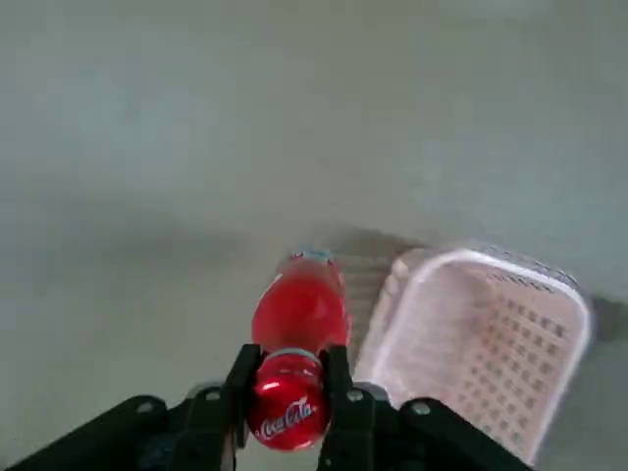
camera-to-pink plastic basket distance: 0.52 meters
